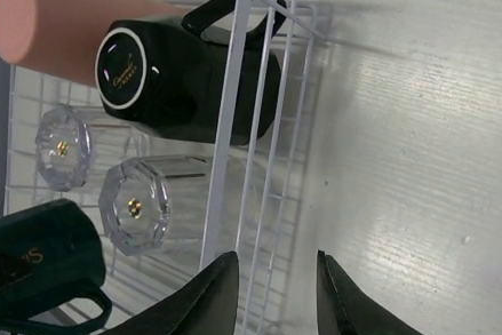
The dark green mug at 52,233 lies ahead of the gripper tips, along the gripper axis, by 11.8 centimetres.
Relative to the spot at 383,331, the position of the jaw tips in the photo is higher.
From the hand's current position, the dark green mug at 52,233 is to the left.
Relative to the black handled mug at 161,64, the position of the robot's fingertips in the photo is lower.
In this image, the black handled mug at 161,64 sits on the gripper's left.
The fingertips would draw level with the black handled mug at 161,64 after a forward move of 14.4 centimetres.
